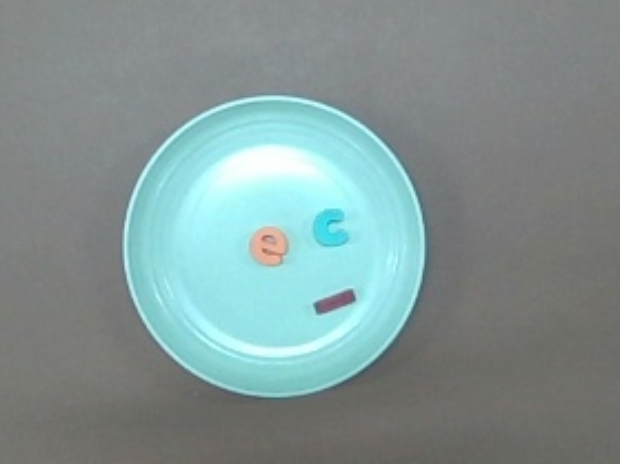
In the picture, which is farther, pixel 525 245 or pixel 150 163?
pixel 525 245

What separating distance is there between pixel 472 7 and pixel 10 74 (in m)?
0.311

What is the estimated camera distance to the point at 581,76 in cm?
58.5

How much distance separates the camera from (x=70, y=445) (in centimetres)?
58.9

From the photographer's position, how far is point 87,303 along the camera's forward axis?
0.584 m

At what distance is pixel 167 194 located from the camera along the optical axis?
57.2 centimetres

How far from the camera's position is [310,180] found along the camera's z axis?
579mm

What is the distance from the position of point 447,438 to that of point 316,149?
0.219 metres

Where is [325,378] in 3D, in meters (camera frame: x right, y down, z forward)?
(0.010, 0.098, 0.571)

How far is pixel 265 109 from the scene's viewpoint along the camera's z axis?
566 mm

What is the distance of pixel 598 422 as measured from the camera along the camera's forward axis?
0.598m

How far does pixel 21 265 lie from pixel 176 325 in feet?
0.378

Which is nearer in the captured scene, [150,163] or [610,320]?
[150,163]

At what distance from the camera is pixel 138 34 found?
576 mm

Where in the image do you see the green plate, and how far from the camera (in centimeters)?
(170, 283), 57.4 centimeters

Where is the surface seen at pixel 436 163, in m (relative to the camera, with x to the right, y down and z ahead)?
(0.085, -0.046, 0.586)

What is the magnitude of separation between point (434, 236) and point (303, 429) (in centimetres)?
16.1
